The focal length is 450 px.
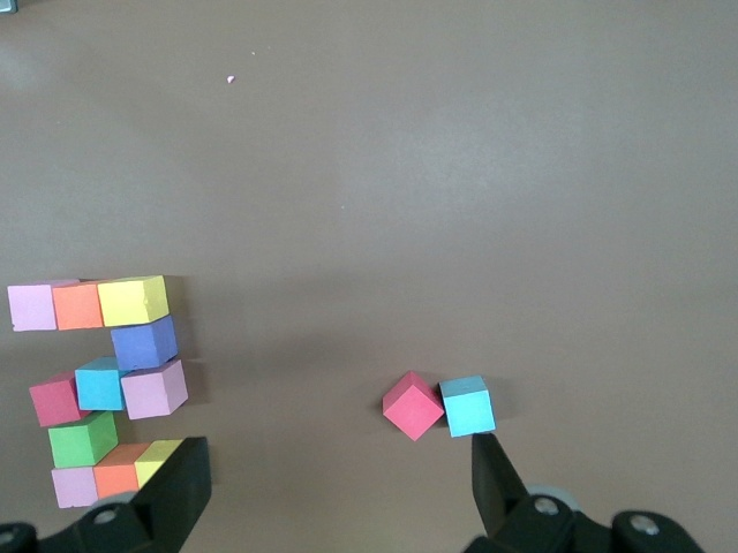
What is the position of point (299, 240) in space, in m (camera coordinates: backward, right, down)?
(-0.632, -0.102, -0.054)

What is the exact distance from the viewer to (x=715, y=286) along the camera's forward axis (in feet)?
2.03

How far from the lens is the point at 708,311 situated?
62.5 centimetres

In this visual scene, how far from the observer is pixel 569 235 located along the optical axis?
61.8 centimetres

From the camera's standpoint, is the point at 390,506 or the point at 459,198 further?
the point at 390,506

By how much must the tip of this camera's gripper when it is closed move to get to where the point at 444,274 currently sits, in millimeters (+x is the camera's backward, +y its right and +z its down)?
(-468, 114, -65)

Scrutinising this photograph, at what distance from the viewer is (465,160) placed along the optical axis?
1.999 feet

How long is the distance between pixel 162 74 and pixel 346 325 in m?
0.43

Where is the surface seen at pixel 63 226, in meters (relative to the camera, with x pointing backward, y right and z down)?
(-0.641, -0.446, -0.075)

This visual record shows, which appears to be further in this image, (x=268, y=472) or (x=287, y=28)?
(x=268, y=472)

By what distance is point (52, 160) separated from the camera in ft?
2.06

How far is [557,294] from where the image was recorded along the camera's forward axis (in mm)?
630

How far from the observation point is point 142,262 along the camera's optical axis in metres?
0.64

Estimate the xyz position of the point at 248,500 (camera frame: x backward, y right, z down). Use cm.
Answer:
(-69.0, -19.2, 34.7)

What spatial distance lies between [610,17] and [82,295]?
2.577 ft

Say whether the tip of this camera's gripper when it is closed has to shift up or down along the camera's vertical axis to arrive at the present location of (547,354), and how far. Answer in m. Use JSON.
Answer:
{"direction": "down", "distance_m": 0.050}

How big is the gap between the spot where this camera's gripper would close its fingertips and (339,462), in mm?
559

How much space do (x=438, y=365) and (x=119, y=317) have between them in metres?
0.45

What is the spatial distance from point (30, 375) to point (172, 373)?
0.24 m

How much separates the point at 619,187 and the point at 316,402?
52.7 centimetres

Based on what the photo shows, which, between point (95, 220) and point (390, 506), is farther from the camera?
point (390, 506)

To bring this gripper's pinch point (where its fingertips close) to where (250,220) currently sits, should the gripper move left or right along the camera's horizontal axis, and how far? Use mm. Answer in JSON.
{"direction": "left", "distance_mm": 160}

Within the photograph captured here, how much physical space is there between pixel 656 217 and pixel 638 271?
7.8 cm

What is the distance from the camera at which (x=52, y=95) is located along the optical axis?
616 millimetres

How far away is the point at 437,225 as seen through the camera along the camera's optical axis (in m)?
0.62
